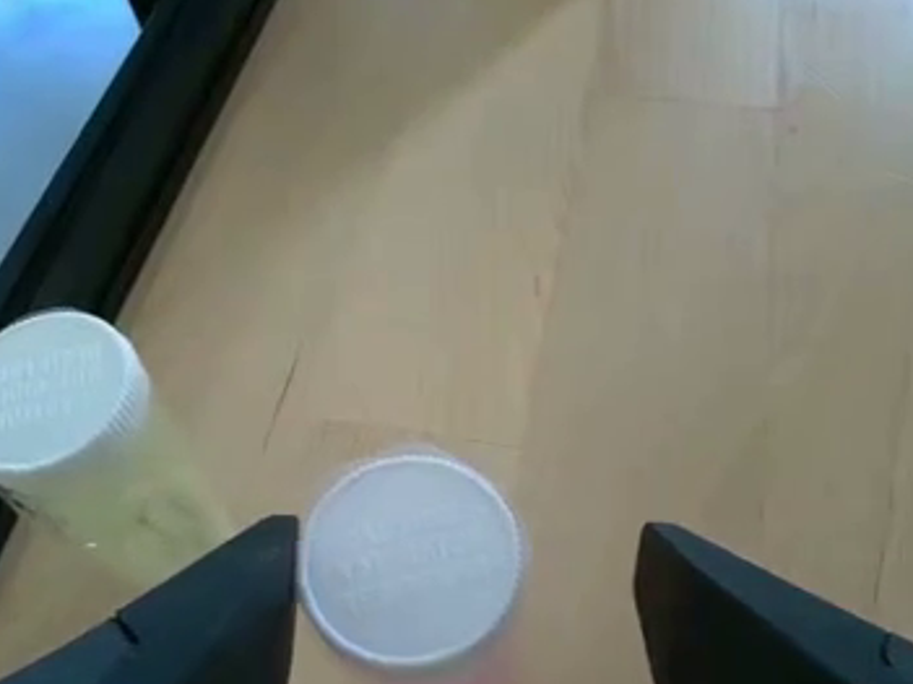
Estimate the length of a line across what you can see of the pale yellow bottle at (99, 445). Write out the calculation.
Real span: about 2.4 cm
Edge pixels: (5, 499), (159, 411)
Apparent span = sqrt((159 - 5)^2 + (499 - 411)^2) = 177 px
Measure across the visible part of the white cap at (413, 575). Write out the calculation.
Real span: about 2.5 cm
Edge pixels: (413, 453), (413, 669)
Apparent span = 669 - 453 = 216 px
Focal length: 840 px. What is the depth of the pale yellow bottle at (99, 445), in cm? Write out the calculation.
Distance from the camera = focal length * real span / apparent span = 840 * 2.4 / 177 = 11.4 cm
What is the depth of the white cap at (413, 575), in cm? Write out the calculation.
Distance from the camera = focal length * real span / apparent span = 840 * 2.5 / 216 = 9.7 cm
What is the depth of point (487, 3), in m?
0.25
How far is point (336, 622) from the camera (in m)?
0.10
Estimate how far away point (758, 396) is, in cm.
17.2
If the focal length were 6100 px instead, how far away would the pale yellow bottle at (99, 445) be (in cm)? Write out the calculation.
Distance from the camera = focal length * real span / apparent span = 6100 * 2.4 / 177 = 82.7 cm
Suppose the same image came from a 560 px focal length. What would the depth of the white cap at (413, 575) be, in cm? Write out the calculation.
Distance from the camera = focal length * real span / apparent span = 560 * 2.5 / 216 = 6.5 cm
